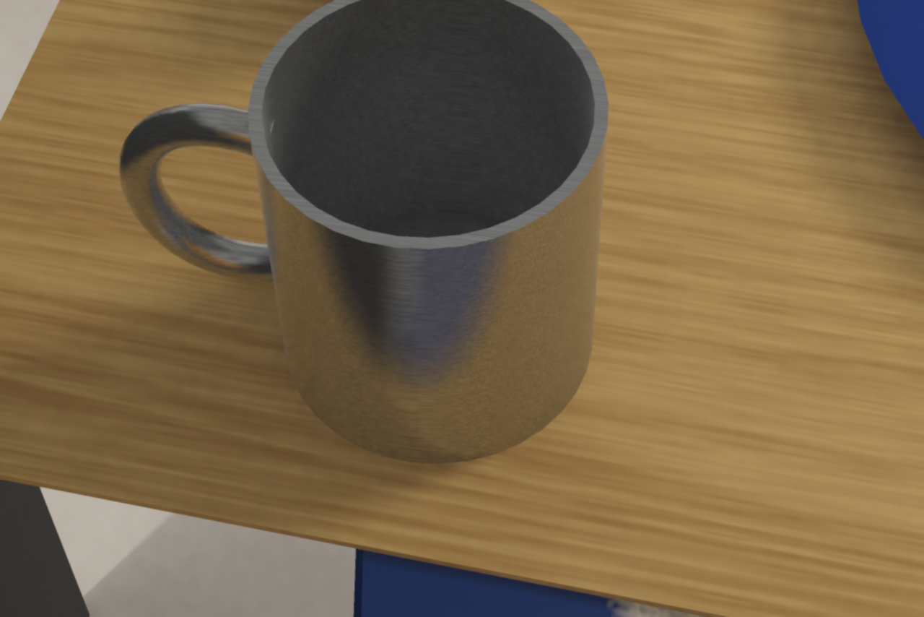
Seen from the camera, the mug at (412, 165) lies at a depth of 484mm.
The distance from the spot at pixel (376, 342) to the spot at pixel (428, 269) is 32mm.
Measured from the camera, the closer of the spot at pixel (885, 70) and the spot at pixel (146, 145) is the spot at pixel (146, 145).
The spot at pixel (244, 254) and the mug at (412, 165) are 51mm apart.
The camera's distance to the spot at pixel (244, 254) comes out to 466mm.
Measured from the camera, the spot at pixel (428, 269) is 394mm away.
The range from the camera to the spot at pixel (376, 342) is 420mm.
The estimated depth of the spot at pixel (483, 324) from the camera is 414mm.
